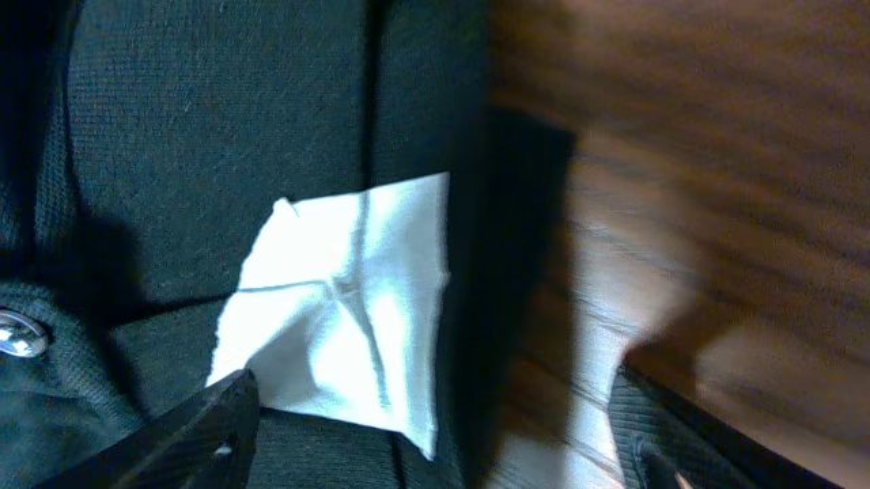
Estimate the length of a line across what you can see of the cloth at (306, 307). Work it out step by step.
Physical size ~ 4.5 cm
Edge pixels: (227, 303), (438, 316)
Size in pixels = sqrt((438 - 227)**2 + (316 - 303)**2) = 211 px
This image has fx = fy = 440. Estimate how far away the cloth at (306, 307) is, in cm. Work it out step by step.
Depth = focal length * physical size / size in pixels = 440 * 4.5 / 211 = 9.4 cm
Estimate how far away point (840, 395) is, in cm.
7.7
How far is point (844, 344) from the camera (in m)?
0.075
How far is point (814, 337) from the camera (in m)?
0.077
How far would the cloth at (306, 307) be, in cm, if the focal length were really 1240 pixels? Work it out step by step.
Depth = focal length * physical size / size in pixels = 1240 * 4.5 / 211 = 26.4 cm
